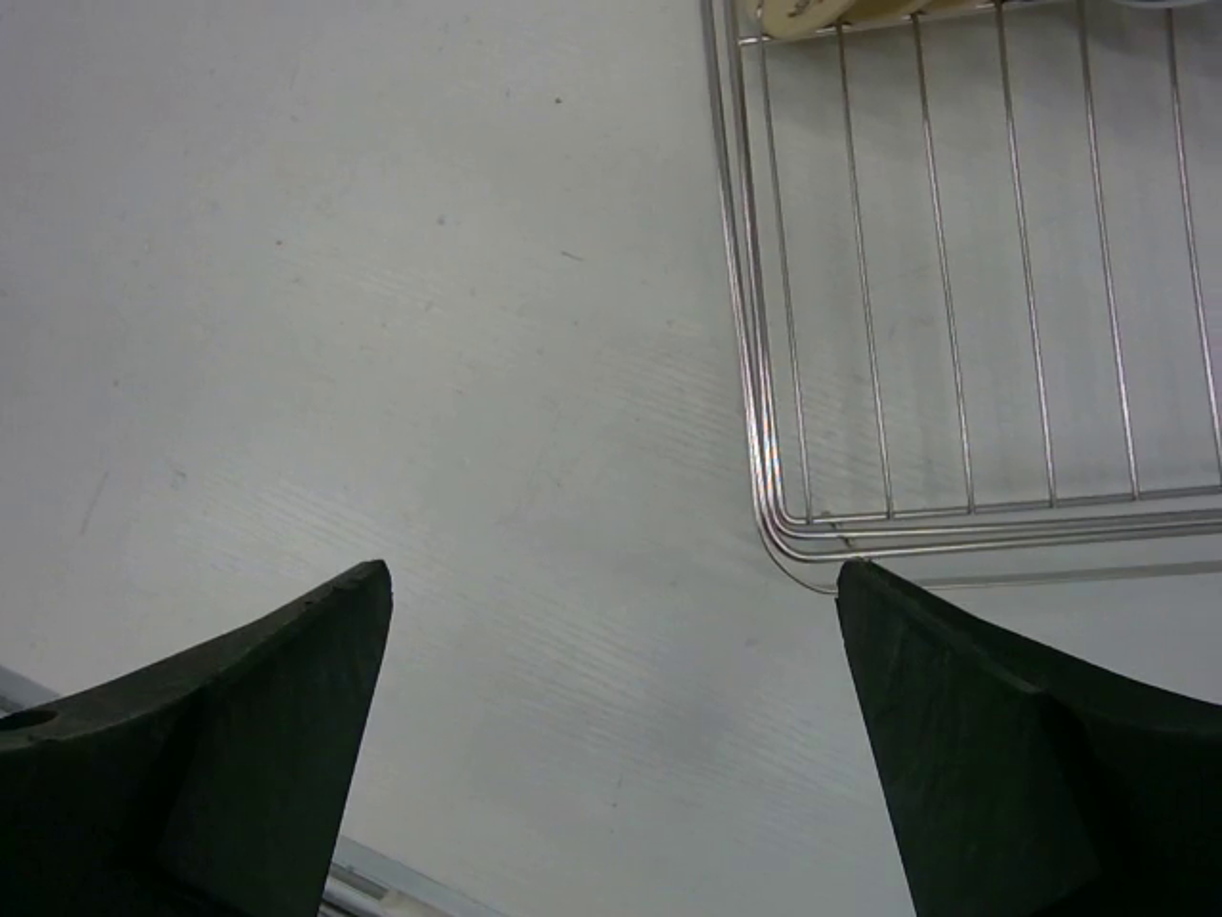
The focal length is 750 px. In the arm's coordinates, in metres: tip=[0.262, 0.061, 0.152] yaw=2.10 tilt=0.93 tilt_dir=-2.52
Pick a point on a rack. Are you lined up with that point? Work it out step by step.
Rack: pixel (965, 234)
Where the gripper would land if lowered straight down: (665, 553)
Error right in the picture: about 0.124 m
Error up in the picture: about 0.127 m
Picture right, in the arm's axes = (cos(yaw), sin(yaw)) = (cos(2.10), sin(2.10)) = (-0.505, 0.863)
Picture up, in the arm's axes = (-sin(yaw), cos(yaw)) = (-0.863, -0.505)
Move = error right * picture right + error up * picture up = 0.124 * (-0.505, 0.863) + 0.127 * (-0.863, -0.505) = (-0.172, 0.043) m
Target = tip + move = (0.262, 0.061) + (-0.172, 0.043) = (0.090, 0.104) m
Length of the move = sqrt((-0.172)^2 + 0.043^2) = 0.177 m
Lined up (within 0.02 m)? 0.177 >= 0.02, so no
